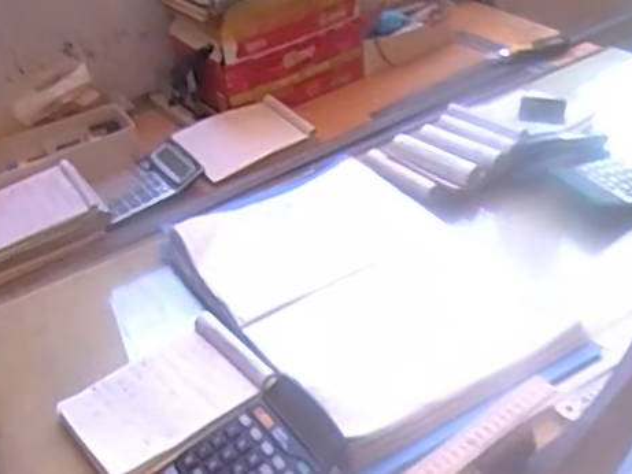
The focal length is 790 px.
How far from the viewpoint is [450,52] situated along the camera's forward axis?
1613mm

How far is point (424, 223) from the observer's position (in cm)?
110.5

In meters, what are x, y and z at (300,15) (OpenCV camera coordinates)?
(-0.027, -0.386, 1.383)

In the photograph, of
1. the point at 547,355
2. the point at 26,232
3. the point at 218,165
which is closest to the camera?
the point at 547,355

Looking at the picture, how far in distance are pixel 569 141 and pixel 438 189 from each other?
0.652 feet

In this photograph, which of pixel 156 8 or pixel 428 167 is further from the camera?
pixel 156 8

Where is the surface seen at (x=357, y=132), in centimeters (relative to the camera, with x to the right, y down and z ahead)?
(6.9, -17.7, 134.1)

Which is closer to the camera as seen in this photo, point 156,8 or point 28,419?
point 28,419

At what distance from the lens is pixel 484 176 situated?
1138 millimetres

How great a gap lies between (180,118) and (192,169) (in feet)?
0.789

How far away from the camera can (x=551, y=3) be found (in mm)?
2186

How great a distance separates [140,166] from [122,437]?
56.5 cm

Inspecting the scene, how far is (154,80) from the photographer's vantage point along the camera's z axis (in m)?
1.534

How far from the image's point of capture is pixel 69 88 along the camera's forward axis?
1.334 m

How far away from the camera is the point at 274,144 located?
1311mm

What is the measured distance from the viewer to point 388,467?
0.755 metres

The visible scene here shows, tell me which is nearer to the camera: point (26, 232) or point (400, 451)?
point (400, 451)

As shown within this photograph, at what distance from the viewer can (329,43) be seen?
4.778 feet

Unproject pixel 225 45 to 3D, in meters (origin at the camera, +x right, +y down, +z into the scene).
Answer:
(-0.153, -0.322, 1.330)

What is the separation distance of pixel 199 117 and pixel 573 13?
4.249ft

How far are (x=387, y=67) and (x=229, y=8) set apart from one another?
1.369 ft

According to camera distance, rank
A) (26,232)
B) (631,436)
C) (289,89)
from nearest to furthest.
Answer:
1. (631,436)
2. (26,232)
3. (289,89)

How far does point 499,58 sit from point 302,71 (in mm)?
380
